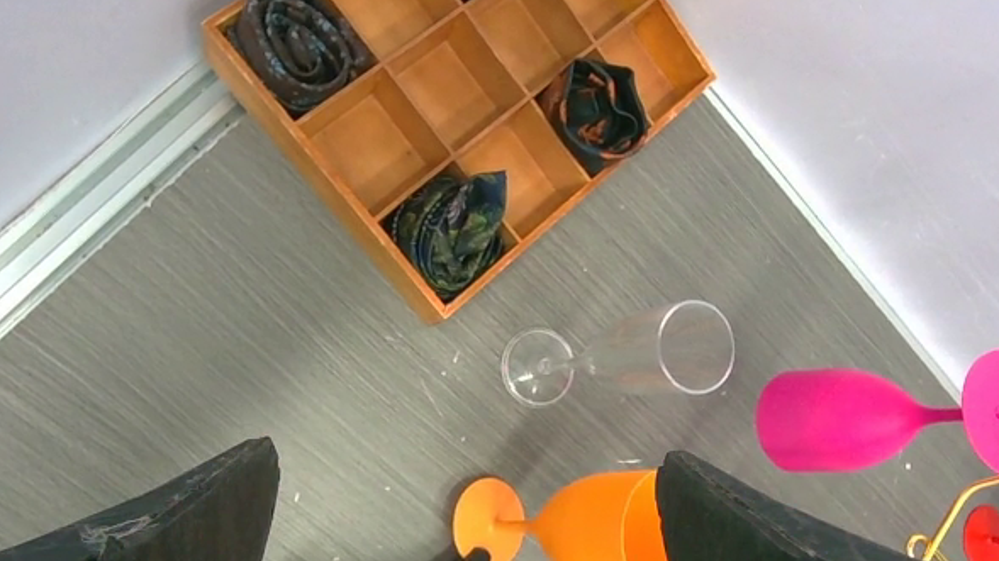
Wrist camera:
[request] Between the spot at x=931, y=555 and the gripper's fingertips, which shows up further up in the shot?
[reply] The gripper's fingertips.
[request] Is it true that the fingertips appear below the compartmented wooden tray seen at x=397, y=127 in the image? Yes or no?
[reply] Yes.
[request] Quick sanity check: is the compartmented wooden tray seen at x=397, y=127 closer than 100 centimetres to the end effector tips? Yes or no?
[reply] Yes.
